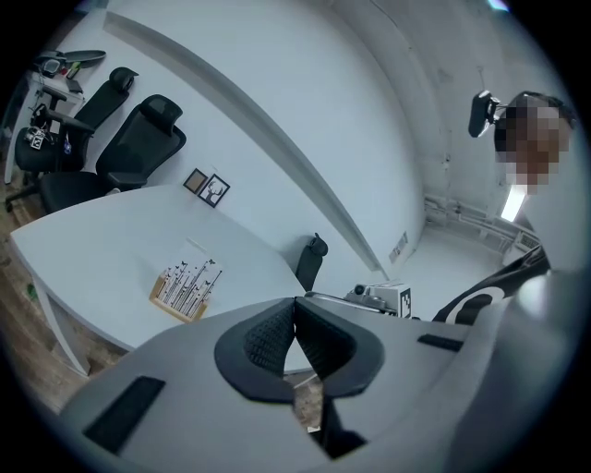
Q1. how far away is the spot at pixel <396, 215> from the camera in this shot
Give it in cm.
A1. 154.6

Q2. how far away is the spot at pixel <343, 188> from the camera in this shot
Give it in cm.
A2. 109.3

Q3. how far away is the spot at pixel <376, 213> from the camera in this shot
Give it in cm.
A3. 136.2

Q4. how far away is the spot at pixel <223, 191> from the camera in this shot
Give it in cm.
A4. 89.0

Q5. how far away is the spot at pixel <367, 134> from the camera in this shot
Give it in cm.
A5. 100.2

Q6. how far away is the spot at pixel <285, 236> from the camera in this shot
Give it in cm.
A6. 119.7

Q7. Range to the spot at pixel <240, 247> (cm)?
A7. 68.5

Q8. Find the distance between the spot at pixel <285, 236> and the spot at pixel <223, 191>. Give it in cm.
A8. 60.4

